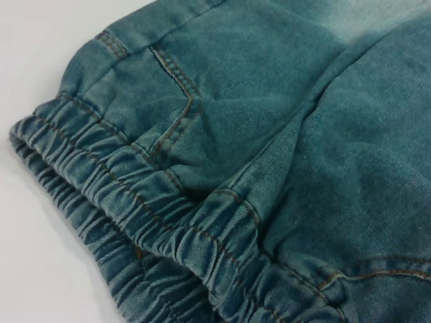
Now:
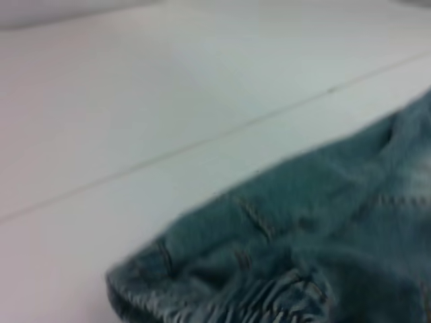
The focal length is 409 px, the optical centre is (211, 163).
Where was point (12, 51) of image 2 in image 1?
out of view
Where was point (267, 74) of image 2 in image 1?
out of view
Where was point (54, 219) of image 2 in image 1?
out of view
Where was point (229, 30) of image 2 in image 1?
out of view
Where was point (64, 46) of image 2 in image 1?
out of view
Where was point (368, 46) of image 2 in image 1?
out of view
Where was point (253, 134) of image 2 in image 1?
out of view
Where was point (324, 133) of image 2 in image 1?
out of view
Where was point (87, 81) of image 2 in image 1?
out of view
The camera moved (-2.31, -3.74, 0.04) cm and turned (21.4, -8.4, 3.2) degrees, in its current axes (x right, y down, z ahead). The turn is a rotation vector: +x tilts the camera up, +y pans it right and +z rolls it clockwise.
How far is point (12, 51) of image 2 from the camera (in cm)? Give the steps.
Match in image 1: out of view, so can't triangulate
Depth by eye ≈ 73.5 cm
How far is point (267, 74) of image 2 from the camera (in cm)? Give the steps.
Match in image 1: out of view, so can't triangulate
Depth by eye ≈ 62.4 cm
